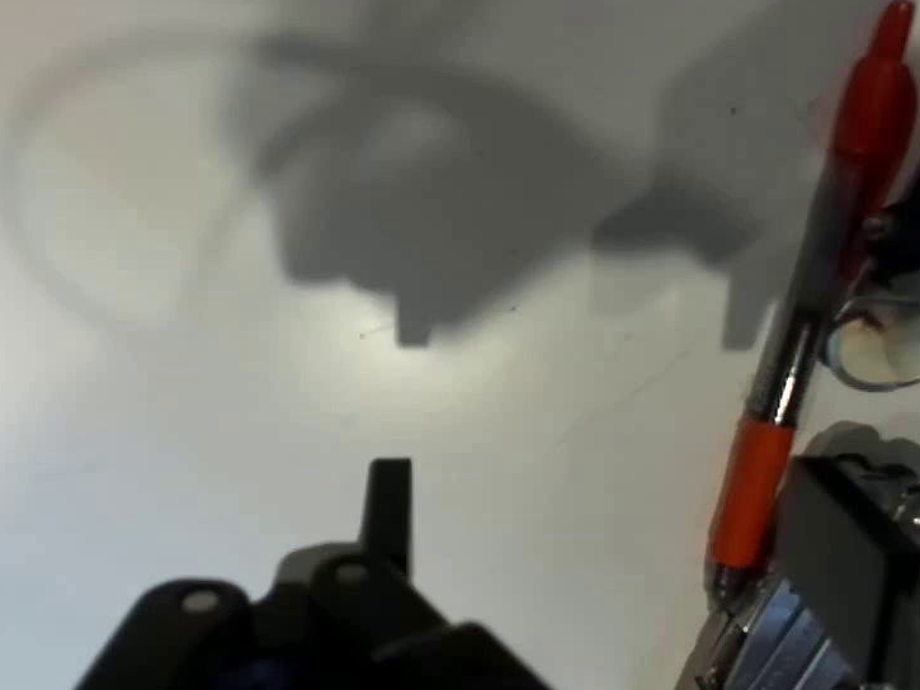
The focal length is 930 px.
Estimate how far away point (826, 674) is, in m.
0.23
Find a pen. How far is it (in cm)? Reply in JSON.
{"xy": [881, 89], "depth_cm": 18.7}
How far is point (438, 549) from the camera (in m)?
0.24
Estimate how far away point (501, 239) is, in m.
0.20
